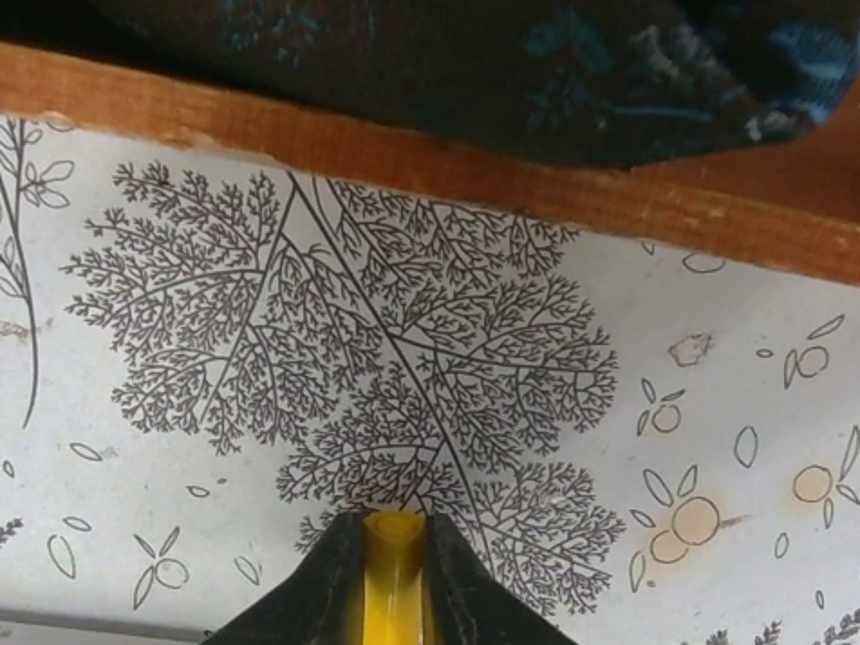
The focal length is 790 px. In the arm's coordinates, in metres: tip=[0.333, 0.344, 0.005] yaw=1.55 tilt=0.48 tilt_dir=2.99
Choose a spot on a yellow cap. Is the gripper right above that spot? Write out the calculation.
Yellow cap: at (392, 526)
Spot straight below the gripper: (392, 523)
Gap right in the image ~ 0.000 m
Gap up in the image ~ 0.002 m
Image right, in the arm's axes = (cos(yaw), sin(yaw)) = (cos(1.55), sin(1.55)) = (0.021, 1.000)
Image up, in the arm's axes = (-sin(yaw), cos(yaw)) = (-1.000, 0.021)
Move = gap right * image right + gap up * image up = 0.000 * (0.021, 1.000) + 0.002 * (-1.000, 0.021) = (-0.002, 0.000) m
Goal = tip + move = (0.333, 0.344) + (-0.002, 0.000) = (0.331, 0.344) m
Length of the move = sqrt((-0.002)**2 + 0.000**2) = 0.002 m
Lined up (within 0.02 m)? 0.002 < 0.02, so yes
